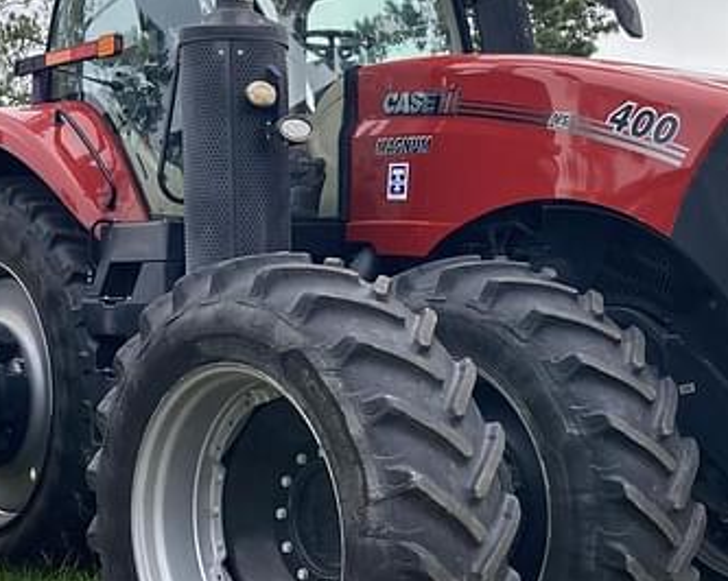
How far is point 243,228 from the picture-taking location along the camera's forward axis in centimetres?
365

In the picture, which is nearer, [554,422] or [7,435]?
[554,422]

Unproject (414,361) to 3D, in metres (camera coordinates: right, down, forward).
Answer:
(0.11, 0.15, 2.84)

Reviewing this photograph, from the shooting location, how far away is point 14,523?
15.5 ft

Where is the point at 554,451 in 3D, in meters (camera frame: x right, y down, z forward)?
(0.45, 0.38, 3.21)

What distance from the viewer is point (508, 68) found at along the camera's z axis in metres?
3.87

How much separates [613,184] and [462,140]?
0.53 meters

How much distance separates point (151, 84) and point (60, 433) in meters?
1.23

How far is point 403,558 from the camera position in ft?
8.71

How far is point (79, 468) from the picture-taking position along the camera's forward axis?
15.0 feet

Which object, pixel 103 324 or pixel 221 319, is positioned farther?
pixel 103 324

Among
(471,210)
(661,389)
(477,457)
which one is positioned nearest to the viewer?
(477,457)

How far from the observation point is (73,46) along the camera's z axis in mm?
5010

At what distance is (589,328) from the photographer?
330cm

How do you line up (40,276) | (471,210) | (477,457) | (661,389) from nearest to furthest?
1. (477,457)
2. (661,389)
3. (471,210)
4. (40,276)

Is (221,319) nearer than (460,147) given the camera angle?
Yes

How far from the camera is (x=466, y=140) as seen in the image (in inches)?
154

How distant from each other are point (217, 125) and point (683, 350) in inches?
55.2

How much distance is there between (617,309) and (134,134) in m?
1.84

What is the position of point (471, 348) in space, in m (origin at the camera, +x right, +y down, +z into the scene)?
(0.27, 0.14, 3.36)

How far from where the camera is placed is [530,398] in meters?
3.25

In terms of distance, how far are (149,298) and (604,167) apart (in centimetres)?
154

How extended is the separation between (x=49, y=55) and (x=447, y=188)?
1949 millimetres
